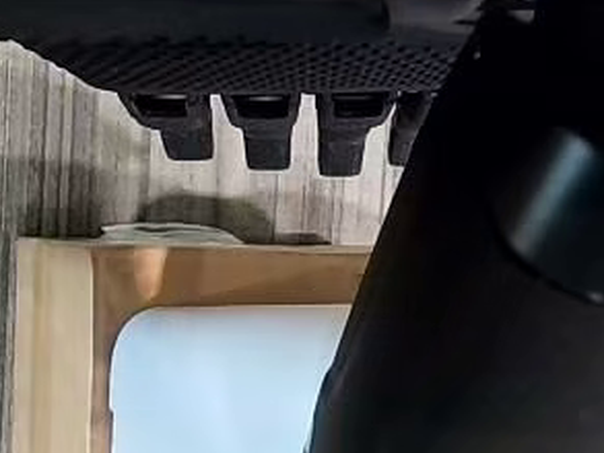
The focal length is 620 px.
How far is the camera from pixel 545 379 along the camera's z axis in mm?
61

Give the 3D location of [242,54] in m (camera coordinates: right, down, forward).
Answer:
(-0.008, -0.022, 0.079)

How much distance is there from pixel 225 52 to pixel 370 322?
38mm

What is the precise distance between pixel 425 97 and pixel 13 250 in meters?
0.535

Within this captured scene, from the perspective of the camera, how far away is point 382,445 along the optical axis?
0.072 metres

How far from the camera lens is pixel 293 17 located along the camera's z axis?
6.1 cm

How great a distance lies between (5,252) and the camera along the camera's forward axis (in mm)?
569

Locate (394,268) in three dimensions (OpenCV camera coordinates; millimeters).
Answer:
(10, 5, 68)

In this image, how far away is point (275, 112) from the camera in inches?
5.87

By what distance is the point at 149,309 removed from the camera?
46.9cm

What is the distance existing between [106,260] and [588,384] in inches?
17.71

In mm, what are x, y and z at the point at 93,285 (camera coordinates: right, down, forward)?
(-156, 44, 471)

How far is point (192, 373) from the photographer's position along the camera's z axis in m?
0.365

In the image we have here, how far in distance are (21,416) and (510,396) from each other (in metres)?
0.592

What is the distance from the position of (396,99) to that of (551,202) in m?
0.078

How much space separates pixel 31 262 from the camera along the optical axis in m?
0.547

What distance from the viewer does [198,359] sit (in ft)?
1.181

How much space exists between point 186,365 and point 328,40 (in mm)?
330
